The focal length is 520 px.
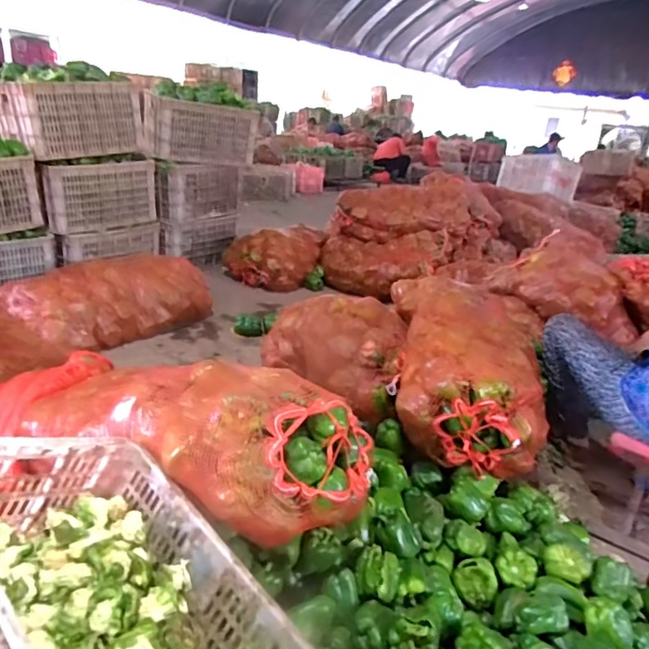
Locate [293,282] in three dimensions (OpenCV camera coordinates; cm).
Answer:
(-14.1, -18.9, 236.5)

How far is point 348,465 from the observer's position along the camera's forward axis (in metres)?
0.96

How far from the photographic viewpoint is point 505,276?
1757 millimetres

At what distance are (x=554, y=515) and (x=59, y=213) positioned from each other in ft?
6.70

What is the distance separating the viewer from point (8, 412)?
114.0 cm

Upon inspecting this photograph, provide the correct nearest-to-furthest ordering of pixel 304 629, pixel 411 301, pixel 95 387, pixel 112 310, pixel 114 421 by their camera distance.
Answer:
pixel 304 629 → pixel 114 421 → pixel 95 387 → pixel 411 301 → pixel 112 310

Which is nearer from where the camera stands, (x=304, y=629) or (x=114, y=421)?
(x=304, y=629)

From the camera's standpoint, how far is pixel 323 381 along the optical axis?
1477mm

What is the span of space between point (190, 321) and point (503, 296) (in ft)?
3.82

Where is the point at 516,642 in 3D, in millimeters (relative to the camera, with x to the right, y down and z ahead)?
(342, 566, 931)

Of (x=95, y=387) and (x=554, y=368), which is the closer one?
(x=95, y=387)

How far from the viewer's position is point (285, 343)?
5.731 feet

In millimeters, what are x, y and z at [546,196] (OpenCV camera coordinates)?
(998, -576, 2352)

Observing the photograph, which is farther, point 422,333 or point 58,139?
point 58,139

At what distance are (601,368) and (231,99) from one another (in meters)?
1.90

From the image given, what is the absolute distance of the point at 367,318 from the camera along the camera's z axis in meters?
1.51

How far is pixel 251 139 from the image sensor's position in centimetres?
234.3

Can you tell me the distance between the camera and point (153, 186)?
230.5 cm

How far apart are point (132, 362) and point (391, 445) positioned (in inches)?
39.38

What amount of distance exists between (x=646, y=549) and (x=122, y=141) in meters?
2.24

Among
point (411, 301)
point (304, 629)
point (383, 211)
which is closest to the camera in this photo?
point (304, 629)

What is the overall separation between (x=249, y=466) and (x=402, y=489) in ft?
1.67

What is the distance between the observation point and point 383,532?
107.2 centimetres
